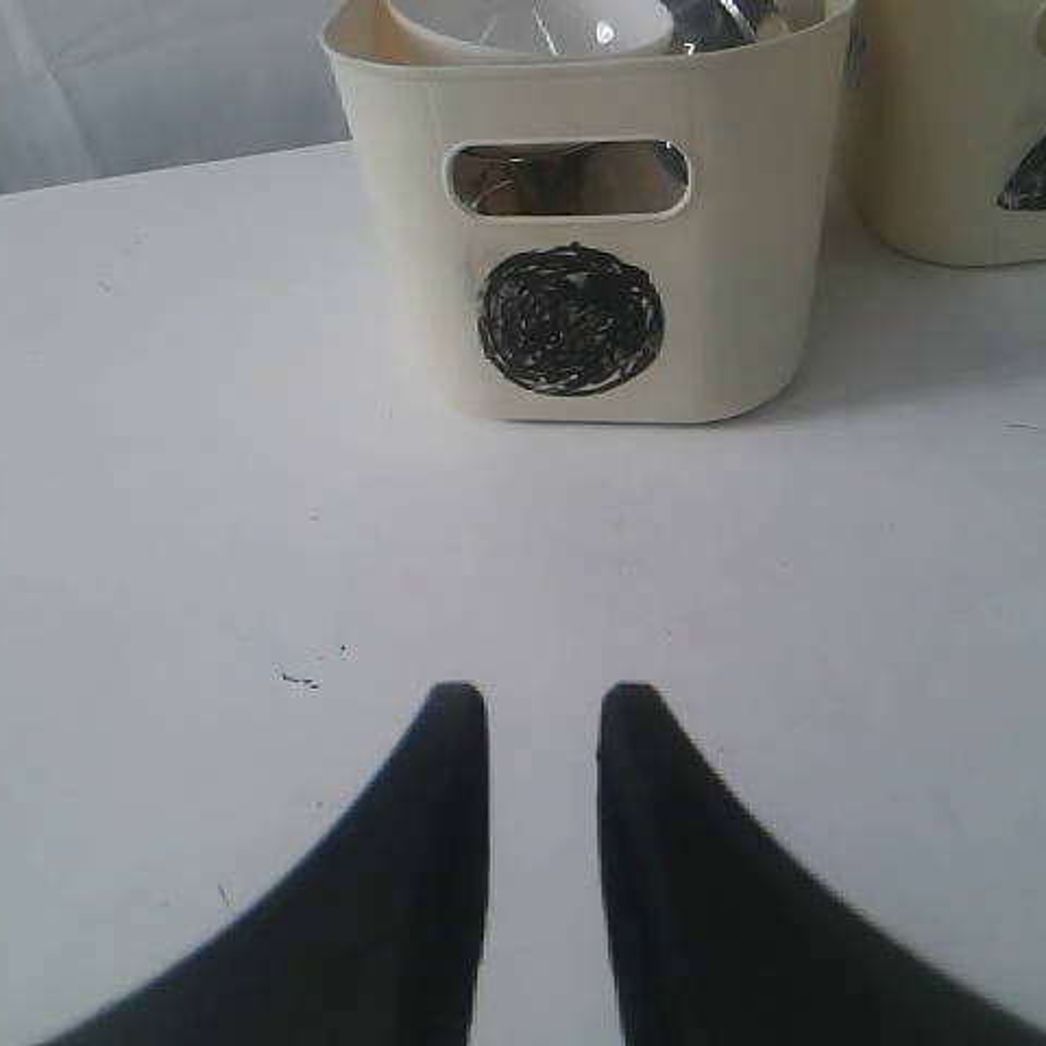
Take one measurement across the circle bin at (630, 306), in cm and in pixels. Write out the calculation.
True span ≈ 15.9 cm
Edge pixels: (375, 211), (822, 211)
Span in pixels = 822 − 375 = 447 px
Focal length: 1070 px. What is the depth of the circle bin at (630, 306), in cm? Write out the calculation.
Depth = focal length × true span ÷ span in pixels = 1070 × 15.9 ÷ 447 = 38.1 cm
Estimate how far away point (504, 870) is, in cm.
29.0
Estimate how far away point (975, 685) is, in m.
0.323
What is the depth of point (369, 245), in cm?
60.4
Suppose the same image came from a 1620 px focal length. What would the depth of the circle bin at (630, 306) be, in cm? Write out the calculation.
Depth = focal length × true span ÷ span in pixels = 1620 × 15.9 ÷ 447 = 57.6 cm
